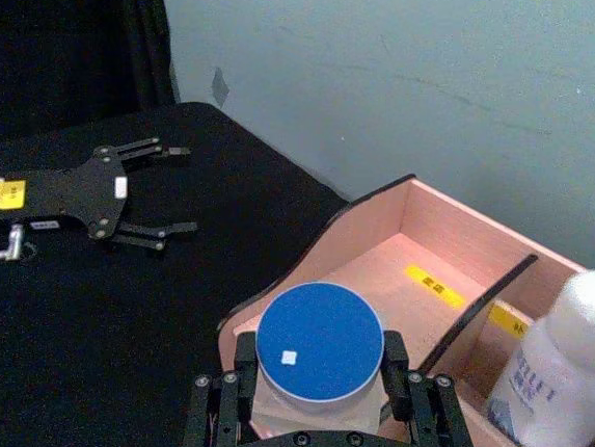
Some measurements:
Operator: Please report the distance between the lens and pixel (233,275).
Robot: That's 0.432 meters.
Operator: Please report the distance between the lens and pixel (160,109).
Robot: That's 0.780 meters.
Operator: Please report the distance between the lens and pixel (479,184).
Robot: That's 0.377 meters.
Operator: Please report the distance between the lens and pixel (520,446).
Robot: That's 0.200 meters.
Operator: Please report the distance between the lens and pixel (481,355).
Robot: That's 0.267 meters.
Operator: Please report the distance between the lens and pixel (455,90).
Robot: That's 0.361 meters.
